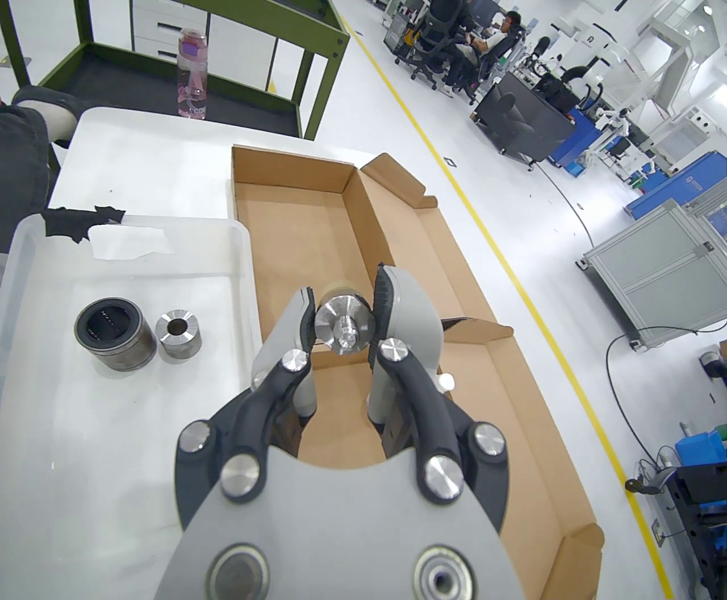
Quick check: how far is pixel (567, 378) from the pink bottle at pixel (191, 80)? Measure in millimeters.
Approximately 2194 mm

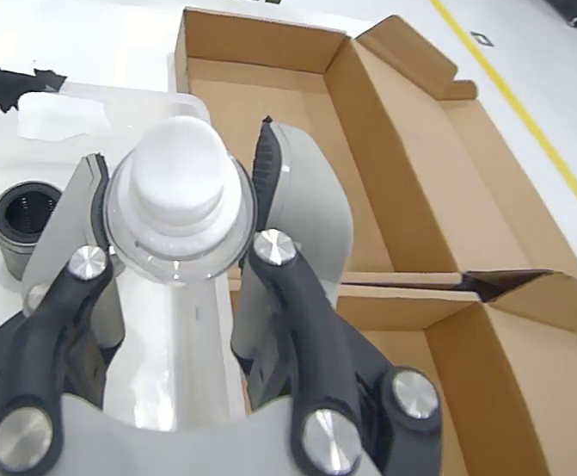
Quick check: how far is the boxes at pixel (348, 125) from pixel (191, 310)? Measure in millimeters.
Approximately 311 mm

